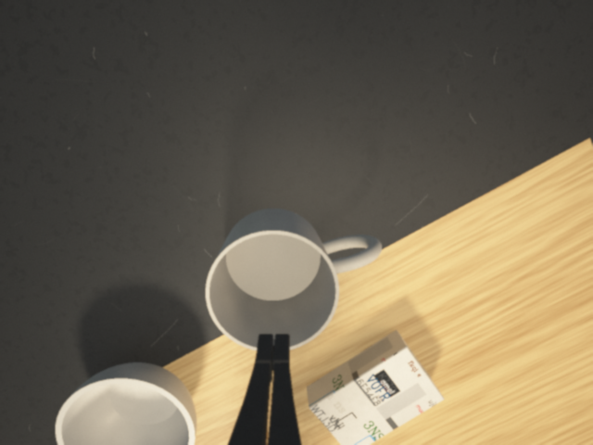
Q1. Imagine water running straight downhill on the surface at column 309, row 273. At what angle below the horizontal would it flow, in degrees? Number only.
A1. 1

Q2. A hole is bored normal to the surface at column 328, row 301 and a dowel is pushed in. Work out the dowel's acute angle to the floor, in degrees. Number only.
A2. 1

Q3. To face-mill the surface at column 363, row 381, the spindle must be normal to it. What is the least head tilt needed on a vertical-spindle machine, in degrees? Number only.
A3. 1

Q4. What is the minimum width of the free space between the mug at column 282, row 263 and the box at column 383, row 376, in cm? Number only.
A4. 8.3

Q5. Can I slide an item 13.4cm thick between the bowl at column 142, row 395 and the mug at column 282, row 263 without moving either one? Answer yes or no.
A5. no

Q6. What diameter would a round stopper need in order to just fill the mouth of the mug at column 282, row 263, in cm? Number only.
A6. 8.4

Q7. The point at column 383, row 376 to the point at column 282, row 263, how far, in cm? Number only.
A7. 13.3

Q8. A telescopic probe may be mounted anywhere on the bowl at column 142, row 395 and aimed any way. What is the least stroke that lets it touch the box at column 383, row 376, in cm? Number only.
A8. 9.7

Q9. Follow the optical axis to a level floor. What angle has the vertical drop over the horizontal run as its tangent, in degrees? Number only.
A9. 74

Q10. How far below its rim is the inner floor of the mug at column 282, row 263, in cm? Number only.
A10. 6.8

